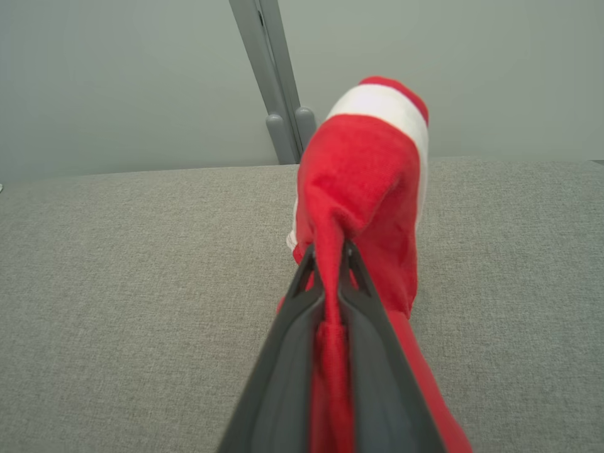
1. What's the depth to the surface at [184, 263]?
289mm
2. Of the surface at [90, 114] and the surface at [523, 258], which has the smaller depth?
the surface at [523, 258]
3. the depth at the surface at [221, 300]?
259mm
4. distance camera the surface at [133, 268]
297mm
5. Tell me which of the surface at [506, 59] and the surface at [472, 372] is more distant from the lens.
the surface at [506, 59]
6. How far is the surface at [133, 268] located from the surface at [523, 258]?
339mm
